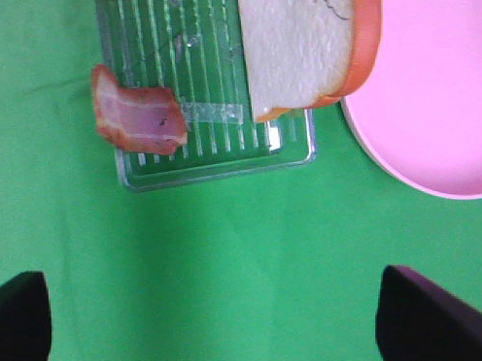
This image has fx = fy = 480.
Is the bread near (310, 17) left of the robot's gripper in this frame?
nope
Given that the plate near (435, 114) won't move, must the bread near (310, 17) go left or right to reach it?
right
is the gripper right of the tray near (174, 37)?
yep
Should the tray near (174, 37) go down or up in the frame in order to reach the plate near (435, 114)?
down
